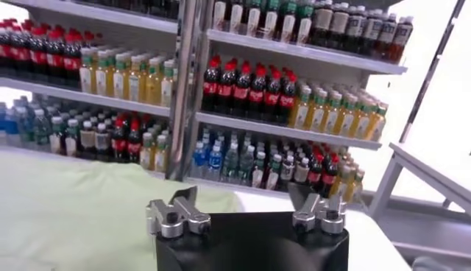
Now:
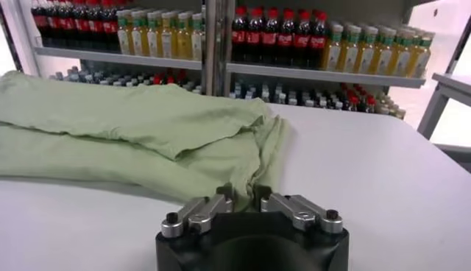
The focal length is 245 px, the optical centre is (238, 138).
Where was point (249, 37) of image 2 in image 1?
[220, 89]
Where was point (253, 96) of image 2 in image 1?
[222, 146]
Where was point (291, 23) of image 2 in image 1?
[262, 80]
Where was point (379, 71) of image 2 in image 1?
[342, 133]
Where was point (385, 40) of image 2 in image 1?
[347, 104]
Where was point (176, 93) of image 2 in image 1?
[138, 177]
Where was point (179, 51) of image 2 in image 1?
[146, 95]
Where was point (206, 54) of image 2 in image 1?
[175, 104]
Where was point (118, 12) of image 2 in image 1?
[82, 50]
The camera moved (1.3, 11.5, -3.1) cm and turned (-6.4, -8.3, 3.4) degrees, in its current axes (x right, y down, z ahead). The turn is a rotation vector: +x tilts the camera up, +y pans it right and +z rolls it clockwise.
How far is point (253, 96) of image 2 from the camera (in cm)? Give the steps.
Match in image 1: (222, 146)
Lens distortion: small
Corrected for the turn = (222, 146) rotated by (6.4, 8.3, -3.4) degrees = (257, 118)
Shift in y = 118 - 96 = 22 px
Pixels from centre = 118 - 138 = -20 px
Depth = (focal length · move down - pixels from centre · move ahead) / shift = (245 · 11.5 - (-20) · (-3.1)) / 22 = (2817.5 - 62) / 22 = 2755.5 / 22 = 125.2 cm
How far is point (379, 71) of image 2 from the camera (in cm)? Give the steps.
Match in image 1: (342, 133)
Lens distortion: small
Corrected for the turn = (342, 133) rotated by (6.4, 8.3, -3.4) degrees = (387, 96)
Shift in y = 96 - 71 = 25 px
Pixels from centre = 96 - 138 = -42 px
Depth = (focal length · move down - pixels from centre · move ahead) / shift = (245 · 11.5 - (-42) · (-3.1)) / 25 = (2817.5 - 130.2) / 25 = 2687.3 / 25 = 107.5 cm
